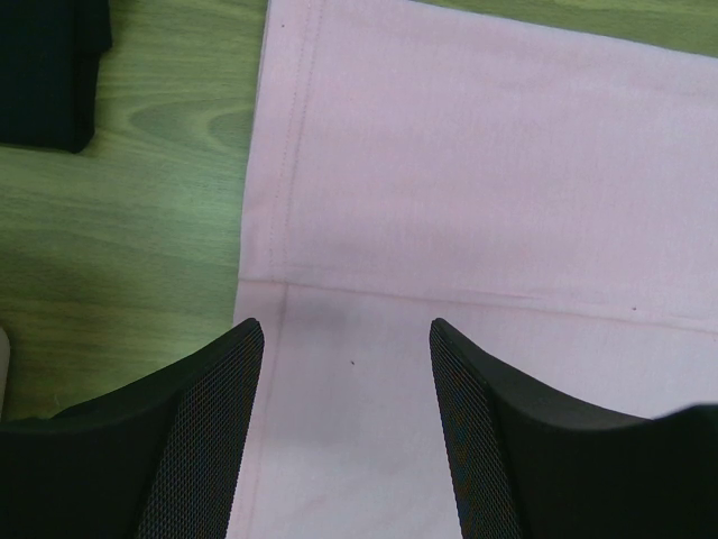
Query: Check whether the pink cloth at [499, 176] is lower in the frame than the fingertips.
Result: No.
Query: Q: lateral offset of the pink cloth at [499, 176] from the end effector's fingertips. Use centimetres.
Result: Probably 7.5cm to the right.
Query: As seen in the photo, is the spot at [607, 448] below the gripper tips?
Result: Yes.
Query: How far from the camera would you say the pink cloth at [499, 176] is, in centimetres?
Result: 21.8cm or so.
